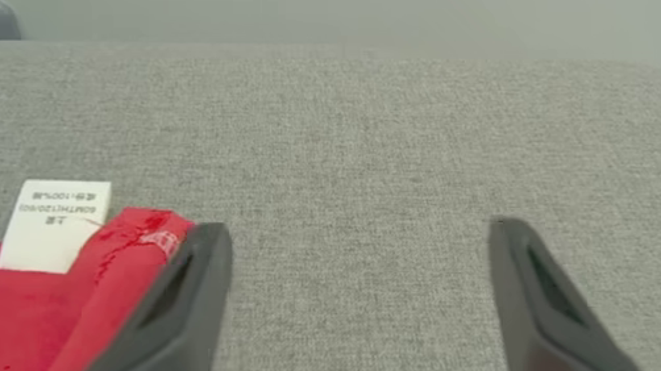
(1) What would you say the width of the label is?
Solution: 28mm
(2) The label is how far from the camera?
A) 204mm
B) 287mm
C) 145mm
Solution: A
